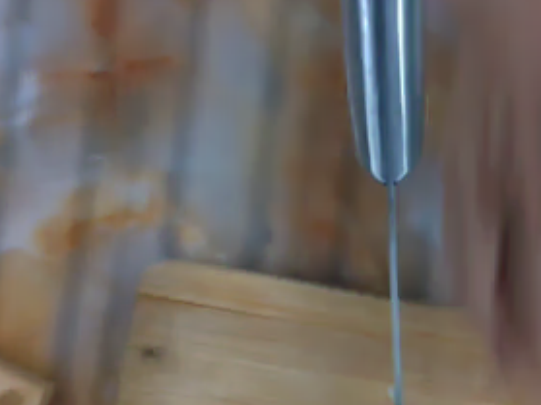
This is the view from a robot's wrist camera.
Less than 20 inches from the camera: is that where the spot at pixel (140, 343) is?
yes

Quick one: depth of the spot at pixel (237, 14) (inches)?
16.6 inches

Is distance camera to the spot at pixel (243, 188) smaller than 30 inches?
yes

